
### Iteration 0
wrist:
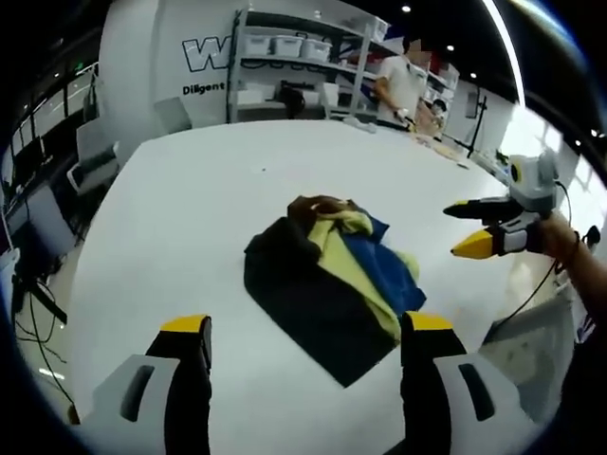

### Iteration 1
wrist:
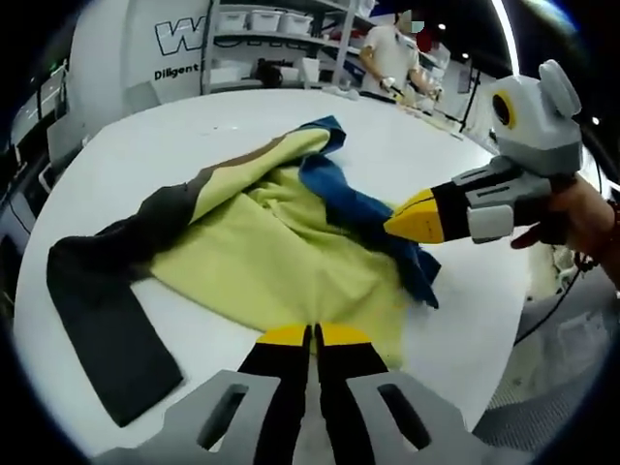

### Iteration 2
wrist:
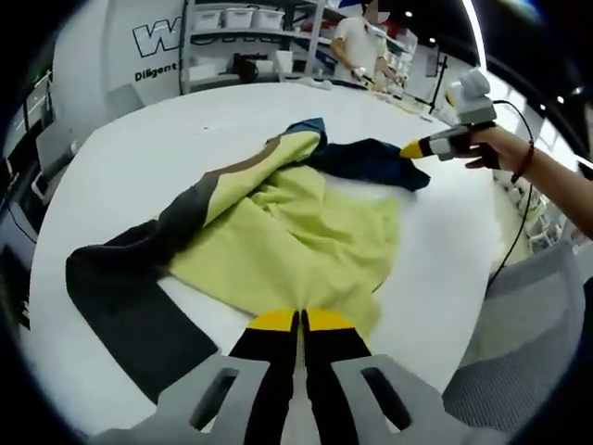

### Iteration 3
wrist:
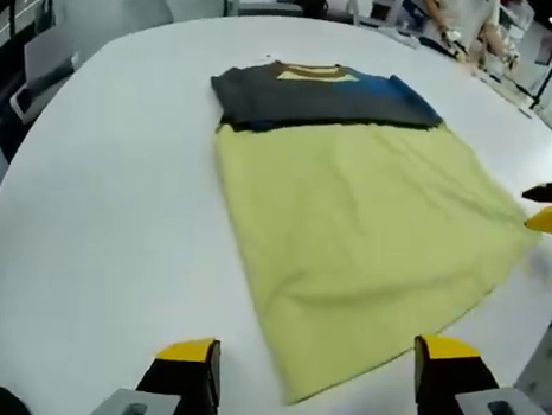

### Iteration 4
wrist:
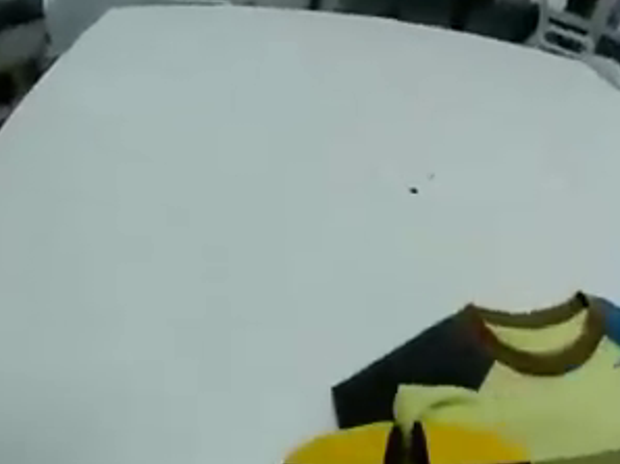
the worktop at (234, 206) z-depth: 38.6 centimeters.
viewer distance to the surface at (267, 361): 28.2 centimeters.
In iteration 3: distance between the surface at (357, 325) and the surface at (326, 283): 3.5 centimeters.
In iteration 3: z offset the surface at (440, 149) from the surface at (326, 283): 12.2 centimeters.
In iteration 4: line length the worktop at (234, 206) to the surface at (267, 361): 15.3 centimeters.
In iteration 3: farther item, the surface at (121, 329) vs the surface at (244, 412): The surface at (121, 329).
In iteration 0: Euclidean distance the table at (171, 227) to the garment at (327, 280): 28.8 centimeters.
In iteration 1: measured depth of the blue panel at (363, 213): 17.7 centimeters.
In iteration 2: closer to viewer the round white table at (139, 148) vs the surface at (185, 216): The surface at (185, 216).
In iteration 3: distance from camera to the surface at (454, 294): 15.6 centimeters.
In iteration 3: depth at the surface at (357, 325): 14.2 centimeters.
